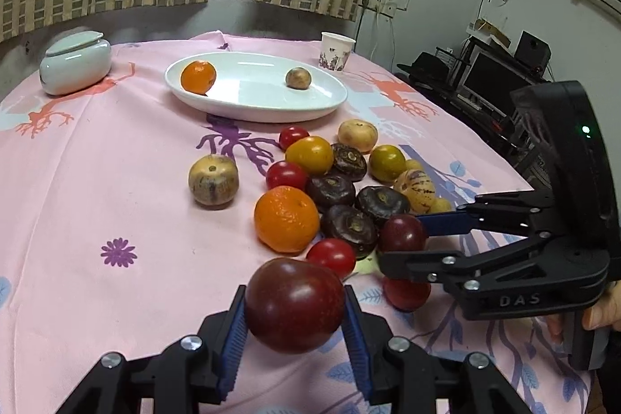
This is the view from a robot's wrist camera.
Q: The dark red plum @ (294, 311): how wide?
(A) 2.5 cm
(B) 3.7 cm
A: (B) 3.7 cm
Q: Which is nearer to the camera, would you say: the small brown fruit @ (297, 77) or the paper cup @ (338, 51)?
(A) the paper cup
(B) the small brown fruit
A: (B) the small brown fruit
